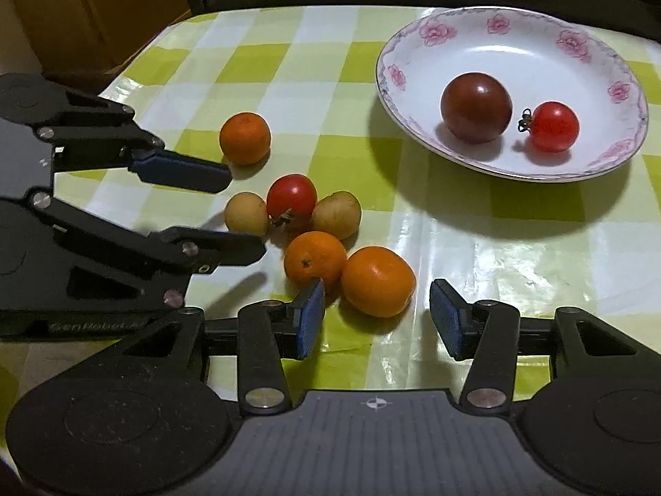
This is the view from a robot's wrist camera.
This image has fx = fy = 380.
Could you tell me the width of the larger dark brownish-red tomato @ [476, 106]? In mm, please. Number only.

41

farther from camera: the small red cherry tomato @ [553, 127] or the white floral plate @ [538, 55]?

white floral plate

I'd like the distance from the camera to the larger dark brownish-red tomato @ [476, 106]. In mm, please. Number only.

198

